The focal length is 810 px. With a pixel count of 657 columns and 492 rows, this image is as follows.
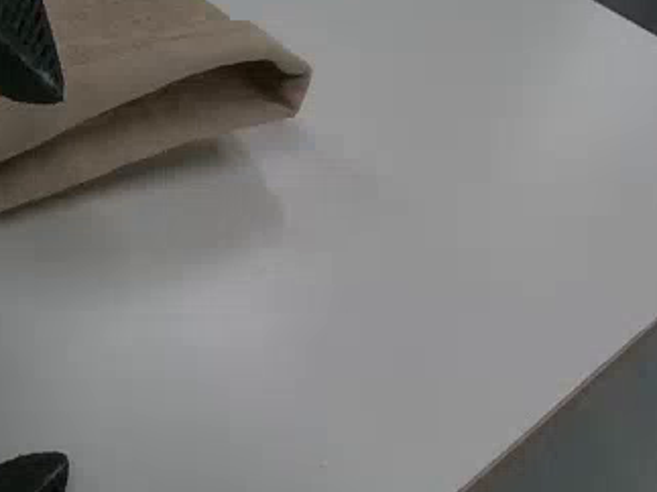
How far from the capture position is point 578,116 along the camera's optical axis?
417 millimetres

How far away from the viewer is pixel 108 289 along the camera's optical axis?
239 mm

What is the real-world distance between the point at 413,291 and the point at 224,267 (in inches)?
2.53

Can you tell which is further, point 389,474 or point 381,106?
point 381,106

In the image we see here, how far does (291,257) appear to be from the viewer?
27.1cm

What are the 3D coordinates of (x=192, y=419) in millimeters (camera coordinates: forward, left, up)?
(208, 35, -45)

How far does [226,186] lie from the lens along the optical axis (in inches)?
11.60

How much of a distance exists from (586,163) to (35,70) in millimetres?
281

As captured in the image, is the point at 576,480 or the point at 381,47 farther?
the point at 576,480

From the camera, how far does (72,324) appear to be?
0.224 metres

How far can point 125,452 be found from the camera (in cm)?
19.5

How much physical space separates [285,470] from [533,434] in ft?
0.269

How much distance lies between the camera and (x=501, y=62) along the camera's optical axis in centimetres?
44.8

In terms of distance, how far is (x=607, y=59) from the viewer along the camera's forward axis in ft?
1.606

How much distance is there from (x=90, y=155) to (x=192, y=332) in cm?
7.6

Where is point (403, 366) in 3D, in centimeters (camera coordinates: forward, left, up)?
(24.2, -2.3, -3.7)

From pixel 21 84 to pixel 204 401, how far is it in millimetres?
93

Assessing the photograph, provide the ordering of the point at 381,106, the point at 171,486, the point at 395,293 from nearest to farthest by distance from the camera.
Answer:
1. the point at 171,486
2. the point at 395,293
3. the point at 381,106

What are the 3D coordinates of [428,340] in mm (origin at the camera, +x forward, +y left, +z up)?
(254, -32, -30)

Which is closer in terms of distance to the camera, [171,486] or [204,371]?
[171,486]

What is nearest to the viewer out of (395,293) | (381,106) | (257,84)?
(395,293)

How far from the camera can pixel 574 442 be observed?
4.570 feet

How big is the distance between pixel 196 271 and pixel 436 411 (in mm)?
86
